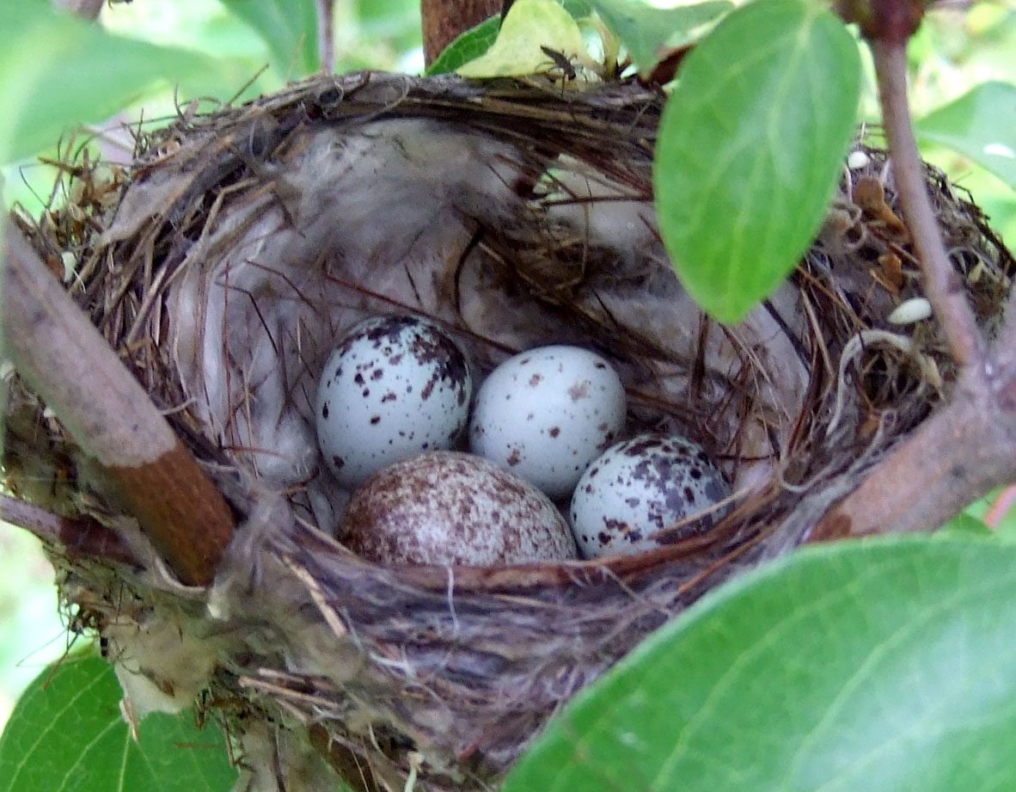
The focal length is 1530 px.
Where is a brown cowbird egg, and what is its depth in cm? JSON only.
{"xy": [454, 514], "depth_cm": 16.0}
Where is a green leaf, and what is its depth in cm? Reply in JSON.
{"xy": [467, 46], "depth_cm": 16.4}
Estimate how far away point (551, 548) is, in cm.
16.4
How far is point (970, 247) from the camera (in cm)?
15.4
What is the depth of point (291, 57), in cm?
18.4
